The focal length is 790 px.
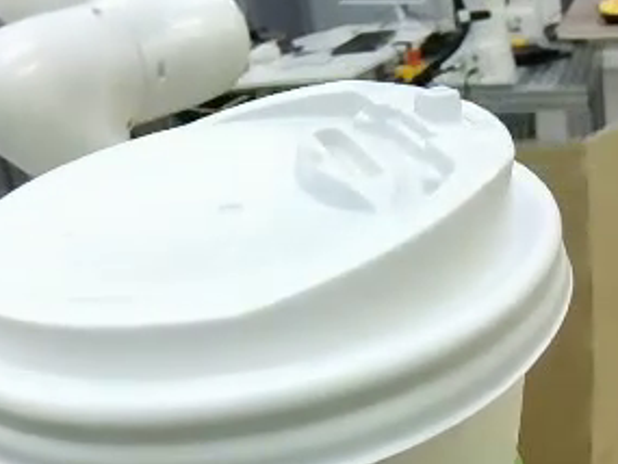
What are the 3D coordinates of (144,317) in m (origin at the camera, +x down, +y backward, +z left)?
(0.008, -0.071, 0.015)

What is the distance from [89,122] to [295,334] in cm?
55.7

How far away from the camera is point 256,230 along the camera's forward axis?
0.083 metres

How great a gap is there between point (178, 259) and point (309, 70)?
90.07 inches

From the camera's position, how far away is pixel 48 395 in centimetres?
7.2

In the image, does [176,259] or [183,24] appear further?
[183,24]

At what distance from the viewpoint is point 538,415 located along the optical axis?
6.94 inches

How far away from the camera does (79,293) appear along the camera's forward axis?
3.04 inches

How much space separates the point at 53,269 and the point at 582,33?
1.874m

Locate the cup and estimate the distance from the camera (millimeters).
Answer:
(276, 462), 70 millimeters

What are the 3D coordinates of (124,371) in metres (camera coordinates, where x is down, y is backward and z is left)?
(0.013, -0.072, 0.017)

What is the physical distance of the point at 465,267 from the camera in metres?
0.079

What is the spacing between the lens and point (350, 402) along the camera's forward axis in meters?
0.071

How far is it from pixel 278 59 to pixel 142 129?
1849mm

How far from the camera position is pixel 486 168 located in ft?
0.280

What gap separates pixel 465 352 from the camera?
75mm

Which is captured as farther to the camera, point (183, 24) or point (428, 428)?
point (183, 24)
